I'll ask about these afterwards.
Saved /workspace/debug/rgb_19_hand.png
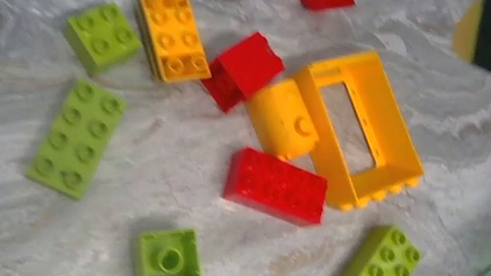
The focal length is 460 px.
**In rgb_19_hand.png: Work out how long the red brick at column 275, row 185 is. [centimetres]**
approx. 6.5 centimetres

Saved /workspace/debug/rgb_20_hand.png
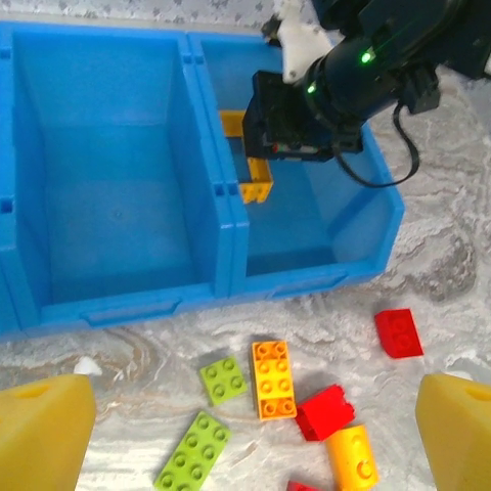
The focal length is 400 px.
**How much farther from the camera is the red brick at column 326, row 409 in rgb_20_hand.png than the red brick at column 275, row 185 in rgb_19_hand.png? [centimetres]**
4.6 centimetres

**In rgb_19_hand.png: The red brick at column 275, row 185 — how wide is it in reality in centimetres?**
approx. 3.4 centimetres

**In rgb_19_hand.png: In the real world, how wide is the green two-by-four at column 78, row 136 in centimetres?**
approx. 3.1 centimetres

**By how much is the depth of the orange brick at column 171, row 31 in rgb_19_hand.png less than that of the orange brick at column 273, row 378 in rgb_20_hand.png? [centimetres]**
6.1 centimetres

